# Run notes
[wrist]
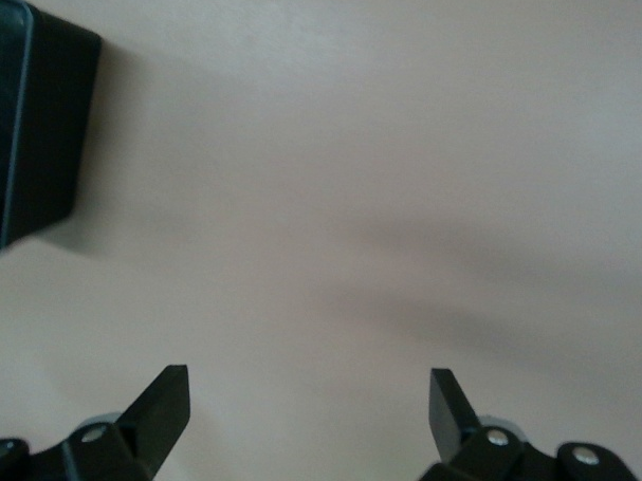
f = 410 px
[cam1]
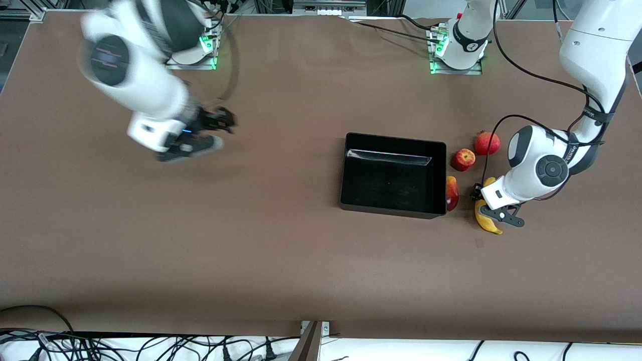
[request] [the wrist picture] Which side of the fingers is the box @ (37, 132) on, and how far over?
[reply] Roughly 27.6cm to the left for the box @ (37, 132).
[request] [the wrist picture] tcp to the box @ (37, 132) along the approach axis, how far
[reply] Approximately 24.0cm.
